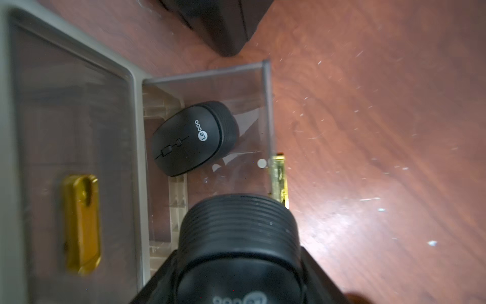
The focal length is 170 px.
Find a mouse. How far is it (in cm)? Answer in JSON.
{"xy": [198, 135], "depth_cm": 17.3}
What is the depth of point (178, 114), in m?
0.178
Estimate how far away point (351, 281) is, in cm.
19.6
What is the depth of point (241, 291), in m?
0.065
